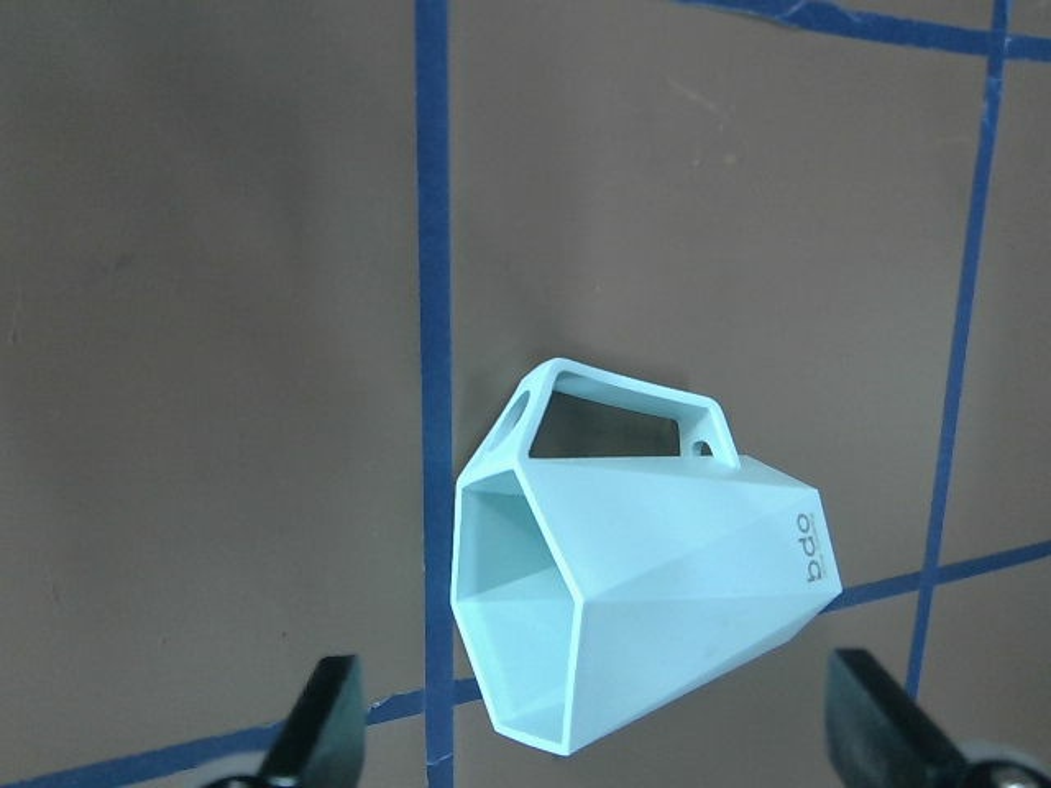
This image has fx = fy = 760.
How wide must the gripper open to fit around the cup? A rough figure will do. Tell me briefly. Approximately 5 in.
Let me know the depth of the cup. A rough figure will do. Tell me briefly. 8 in from the camera.
